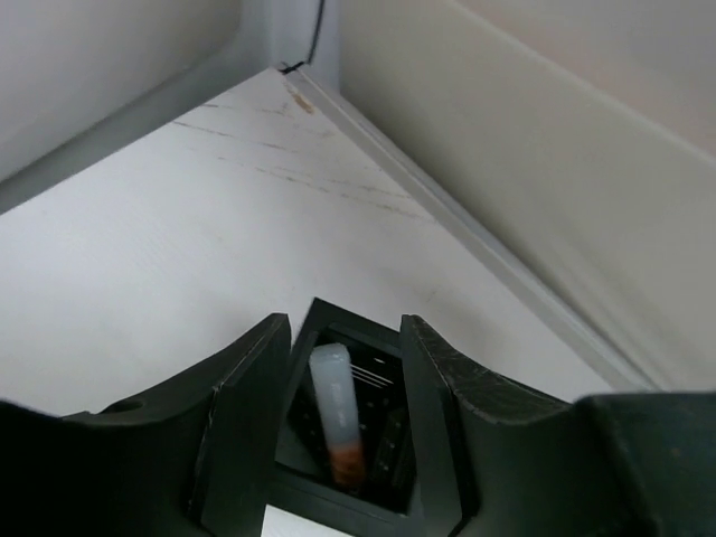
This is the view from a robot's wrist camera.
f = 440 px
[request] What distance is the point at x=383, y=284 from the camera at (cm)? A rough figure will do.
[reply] 41 cm
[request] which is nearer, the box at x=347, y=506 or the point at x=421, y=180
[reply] The box at x=347, y=506
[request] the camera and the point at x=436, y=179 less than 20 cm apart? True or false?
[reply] False
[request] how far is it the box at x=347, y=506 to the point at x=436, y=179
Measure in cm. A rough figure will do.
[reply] 38 cm
